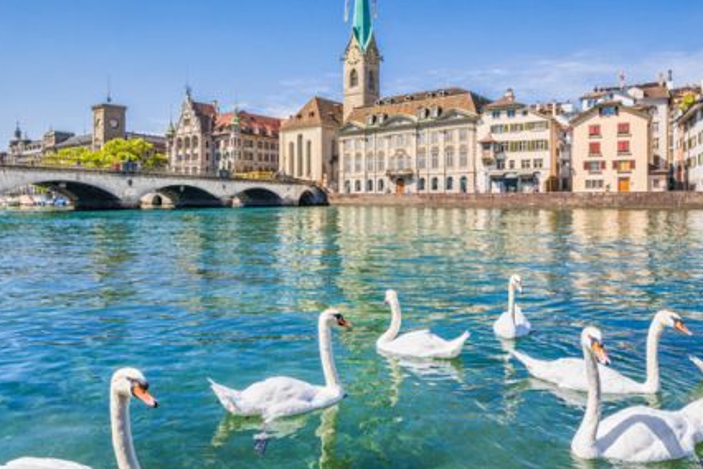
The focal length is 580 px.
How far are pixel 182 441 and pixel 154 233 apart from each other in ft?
103

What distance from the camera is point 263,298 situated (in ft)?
46.9

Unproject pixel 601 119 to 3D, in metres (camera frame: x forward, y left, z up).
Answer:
(71.74, -31.36, 14.39)

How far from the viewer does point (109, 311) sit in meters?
12.6

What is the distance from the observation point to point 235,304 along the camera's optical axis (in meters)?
13.5

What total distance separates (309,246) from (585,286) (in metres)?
14.6

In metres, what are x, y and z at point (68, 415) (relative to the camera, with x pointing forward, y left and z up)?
(6.79, 3.30, -2.11)

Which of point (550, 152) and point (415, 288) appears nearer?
point (415, 288)

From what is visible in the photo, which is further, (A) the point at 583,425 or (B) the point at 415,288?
(B) the point at 415,288

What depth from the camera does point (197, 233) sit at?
118ft

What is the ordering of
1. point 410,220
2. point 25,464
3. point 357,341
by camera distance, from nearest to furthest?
1. point 25,464
2. point 357,341
3. point 410,220

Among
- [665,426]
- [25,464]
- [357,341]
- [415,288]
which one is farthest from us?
[415,288]

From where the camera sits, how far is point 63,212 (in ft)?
235

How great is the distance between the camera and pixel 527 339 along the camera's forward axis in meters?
10.1

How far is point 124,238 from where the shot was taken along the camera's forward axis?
31.7 meters

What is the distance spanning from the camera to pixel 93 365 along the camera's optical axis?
28.3ft

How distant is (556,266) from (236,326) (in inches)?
475

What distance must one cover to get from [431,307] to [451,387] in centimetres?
526

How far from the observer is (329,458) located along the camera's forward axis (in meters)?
5.78

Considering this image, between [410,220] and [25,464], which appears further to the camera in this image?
[410,220]

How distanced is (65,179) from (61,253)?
40.4 metres

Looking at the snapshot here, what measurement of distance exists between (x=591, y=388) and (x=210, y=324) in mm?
7762

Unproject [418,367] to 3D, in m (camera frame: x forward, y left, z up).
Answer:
(8.53, -0.98, -1.96)
